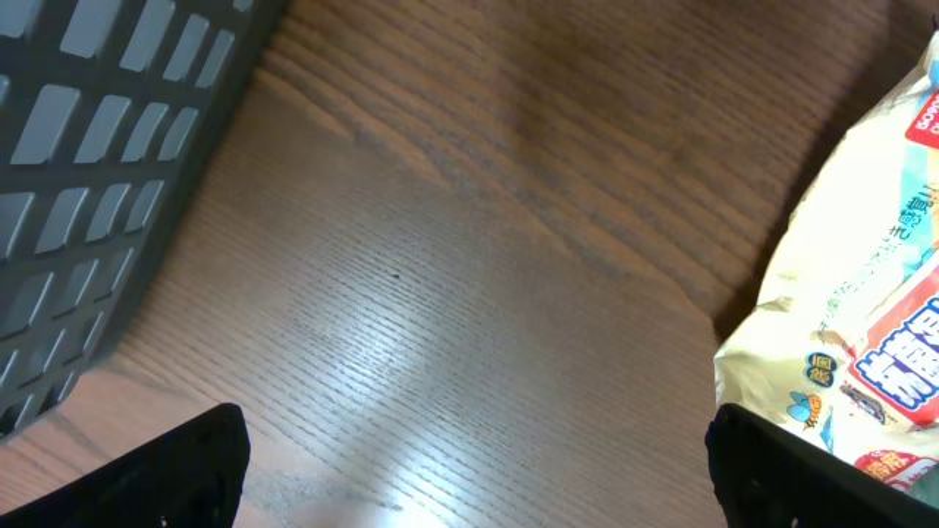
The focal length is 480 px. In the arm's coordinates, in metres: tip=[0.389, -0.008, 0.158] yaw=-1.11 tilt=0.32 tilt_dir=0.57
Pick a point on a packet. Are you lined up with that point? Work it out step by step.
Packet: at (826, 364)
Where the gripper would land: (482, 284)
Error right in the picture: about 0.161 m
Error up in the picture: about -0.027 m
Picture right, in the arm's axes = (cos(yaw), sin(yaw)) = (cos(-1.11), sin(-1.11)) = (0.445, -0.896)
Picture up, in the arm's axes = (-sin(yaw), cos(yaw)) = (0.896, 0.445)
Move = error right * picture right + error up * picture up = 0.161 * (0.445, -0.896) + (-0.027) * (0.896, 0.445) = (0.047, -0.156) m
Target = tip + move = (0.389, -0.008) + (0.047, -0.156) = (0.436, -0.164) m
Distance to move = sqrt(0.047^2 + (-0.156)^2) = 0.163 m
Lined up (within 0.02 m)? 0.163 >= 0.02, so no
